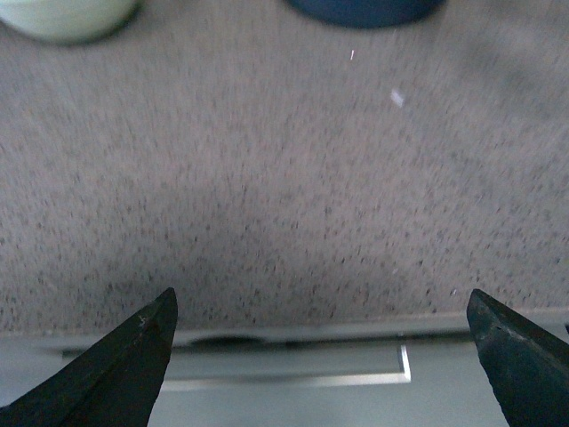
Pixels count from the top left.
Point (269, 124) — depth? (Unit: centimetres) Answer: 24.3 cm
i need the depth for point (351, 157)
(Unit: centimetres) Answer: 23.0 cm
i need the depth for point (29, 203)
(Unit: centimetres) Answer: 22.4 cm
How do point (118, 366) and point (115, 319) compare, which is closer to the camera? Answer: point (118, 366)
For this image, is point (308, 127) less than 20 cm away from the camera? Answer: nope
